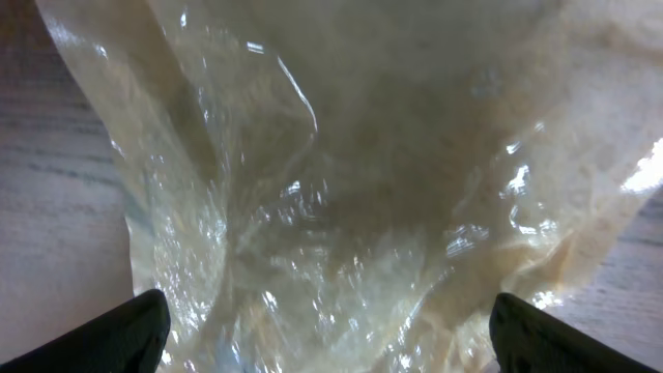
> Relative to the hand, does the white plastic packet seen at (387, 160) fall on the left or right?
right
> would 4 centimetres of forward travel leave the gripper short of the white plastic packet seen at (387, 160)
no
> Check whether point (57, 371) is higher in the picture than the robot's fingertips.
no
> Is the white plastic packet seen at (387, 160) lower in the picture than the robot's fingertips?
no
